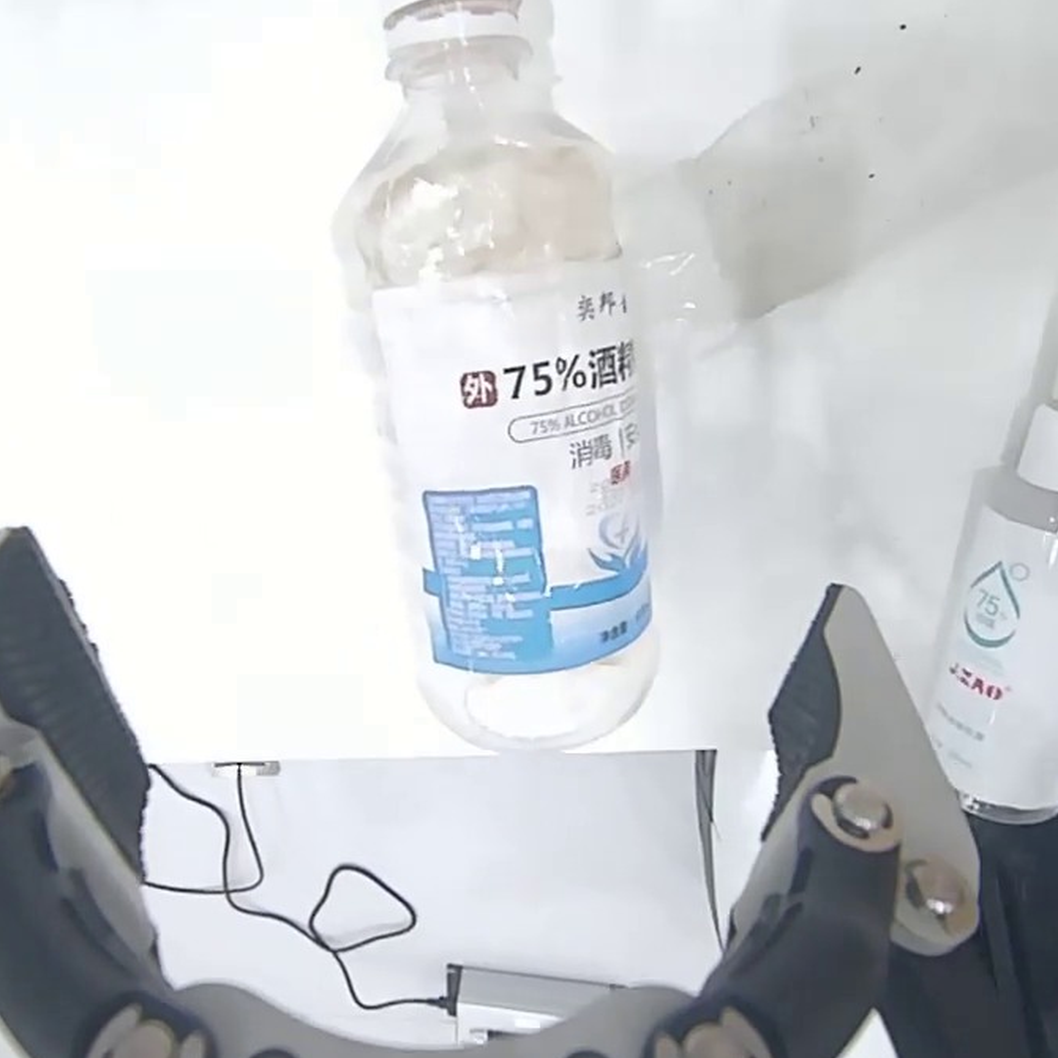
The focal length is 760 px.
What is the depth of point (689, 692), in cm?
25.0
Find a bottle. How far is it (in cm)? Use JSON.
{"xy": [488, 285], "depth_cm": 14.8}
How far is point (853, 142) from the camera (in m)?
0.178
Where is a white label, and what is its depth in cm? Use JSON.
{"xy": [509, 376], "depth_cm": 15.4}
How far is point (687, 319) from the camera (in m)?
0.201
